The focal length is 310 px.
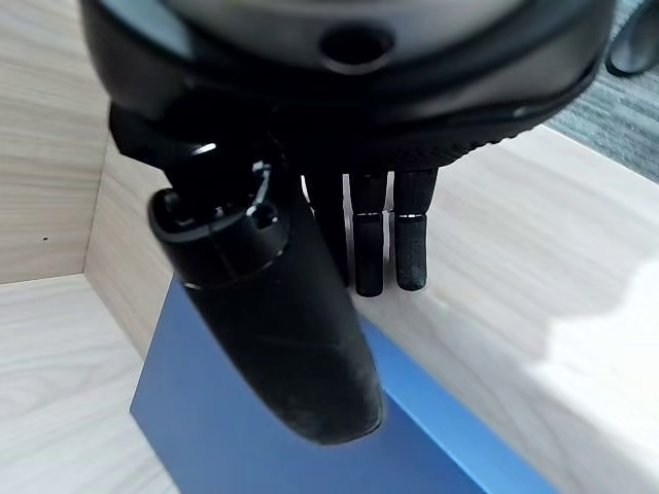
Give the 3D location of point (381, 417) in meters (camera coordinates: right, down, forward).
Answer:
(0.016, 0.049, 0.094)

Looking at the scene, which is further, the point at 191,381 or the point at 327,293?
the point at 191,381

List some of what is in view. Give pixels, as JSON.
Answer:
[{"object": "pale inner panel", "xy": [534, 309]}, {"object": "blue folder", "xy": [248, 443]}]

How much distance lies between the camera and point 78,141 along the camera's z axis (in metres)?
0.30

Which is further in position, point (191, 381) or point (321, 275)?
point (191, 381)

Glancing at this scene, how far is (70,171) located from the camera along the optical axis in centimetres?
30.9

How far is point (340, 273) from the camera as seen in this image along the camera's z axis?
0.17 metres

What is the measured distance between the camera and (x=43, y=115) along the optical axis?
26.9 cm

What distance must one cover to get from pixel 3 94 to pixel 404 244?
0.33 meters

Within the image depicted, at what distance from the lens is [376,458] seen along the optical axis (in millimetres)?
128

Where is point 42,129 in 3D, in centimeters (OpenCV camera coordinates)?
(-25.3, -11.3, 27.4)

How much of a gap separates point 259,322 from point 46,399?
0.31 m

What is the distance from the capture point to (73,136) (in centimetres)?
29.3

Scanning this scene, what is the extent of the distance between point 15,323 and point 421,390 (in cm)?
36.7

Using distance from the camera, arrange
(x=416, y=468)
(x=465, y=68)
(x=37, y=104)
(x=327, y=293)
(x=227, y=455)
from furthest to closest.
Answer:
(x=37, y=104) > (x=227, y=455) > (x=416, y=468) > (x=327, y=293) > (x=465, y=68)

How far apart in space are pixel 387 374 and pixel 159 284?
0.843 ft

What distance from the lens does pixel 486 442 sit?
130 mm

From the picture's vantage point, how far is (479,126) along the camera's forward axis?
0.06m
